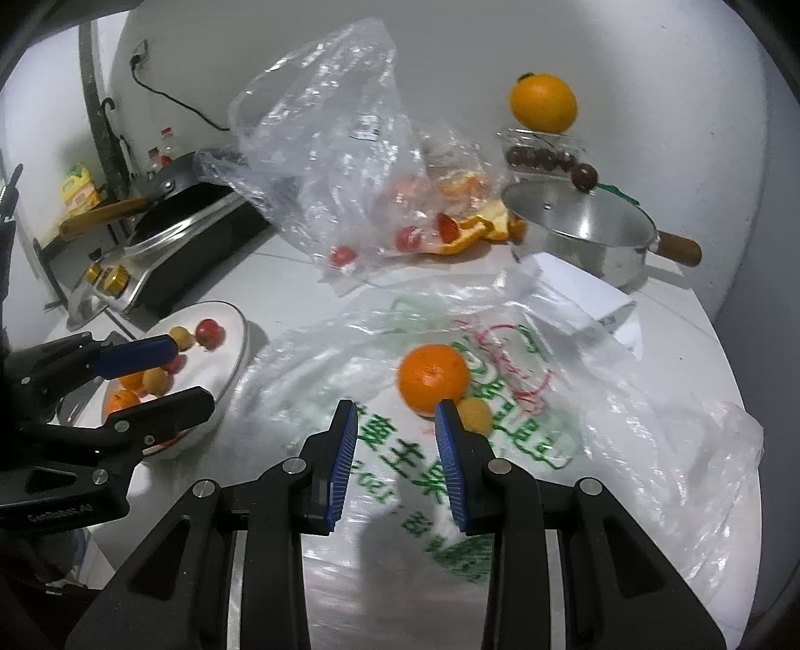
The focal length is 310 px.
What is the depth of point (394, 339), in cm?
21.7
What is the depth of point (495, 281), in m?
0.174
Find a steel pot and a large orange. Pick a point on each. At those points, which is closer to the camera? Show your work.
Steel pot: at (598, 231), depth ≈ 23.0 cm
Large orange: at (434, 373), depth ≈ 16.8 cm
Comparison: 16.8 < 23.0
Closer: large orange
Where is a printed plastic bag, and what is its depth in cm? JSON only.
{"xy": [331, 165], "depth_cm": 28.5}
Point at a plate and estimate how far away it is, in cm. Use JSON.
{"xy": [215, 371], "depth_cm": 23.3}
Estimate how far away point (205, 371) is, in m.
0.234
